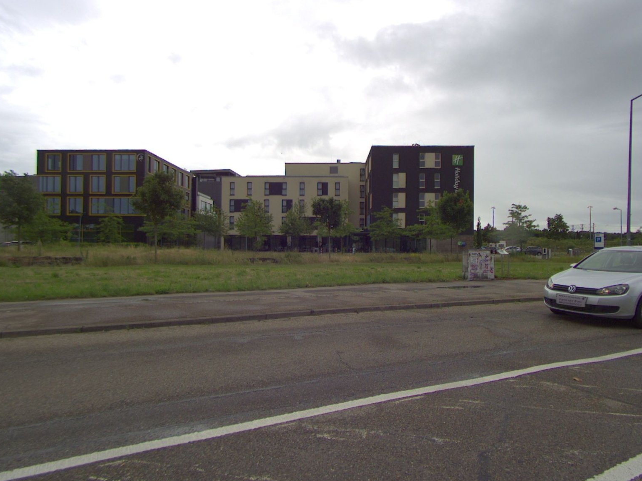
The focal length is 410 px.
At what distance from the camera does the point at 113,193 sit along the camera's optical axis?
6595cm

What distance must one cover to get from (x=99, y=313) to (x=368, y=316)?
182 inches

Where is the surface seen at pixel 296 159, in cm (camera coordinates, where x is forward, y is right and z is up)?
(7791, -459, 1464)

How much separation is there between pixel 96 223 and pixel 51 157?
1693cm

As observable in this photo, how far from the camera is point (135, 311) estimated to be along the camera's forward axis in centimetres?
720

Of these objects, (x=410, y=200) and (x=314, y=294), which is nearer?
(x=314, y=294)

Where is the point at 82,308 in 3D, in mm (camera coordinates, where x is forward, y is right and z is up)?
(7431, -4363, -1189)

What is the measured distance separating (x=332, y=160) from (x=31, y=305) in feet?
237

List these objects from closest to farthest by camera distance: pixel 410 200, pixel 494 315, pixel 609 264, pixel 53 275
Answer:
pixel 494 315
pixel 609 264
pixel 53 275
pixel 410 200

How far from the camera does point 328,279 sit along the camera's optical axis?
12847 millimetres

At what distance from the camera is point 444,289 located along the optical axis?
35.3 ft

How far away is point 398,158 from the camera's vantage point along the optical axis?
64670mm

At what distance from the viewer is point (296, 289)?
1031 cm

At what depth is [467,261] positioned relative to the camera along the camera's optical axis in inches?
611

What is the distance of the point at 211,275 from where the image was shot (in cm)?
1387

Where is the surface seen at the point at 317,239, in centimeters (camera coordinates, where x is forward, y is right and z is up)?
(7120, -62, 18)

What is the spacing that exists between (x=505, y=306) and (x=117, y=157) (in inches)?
2733

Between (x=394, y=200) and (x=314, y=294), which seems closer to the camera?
(x=314, y=294)

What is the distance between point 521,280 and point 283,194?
63.8 m

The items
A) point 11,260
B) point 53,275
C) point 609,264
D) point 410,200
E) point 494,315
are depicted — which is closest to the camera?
point 494,315

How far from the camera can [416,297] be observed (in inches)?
370

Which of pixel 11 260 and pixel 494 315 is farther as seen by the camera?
pixel 11 260

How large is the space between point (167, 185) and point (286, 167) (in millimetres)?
54572
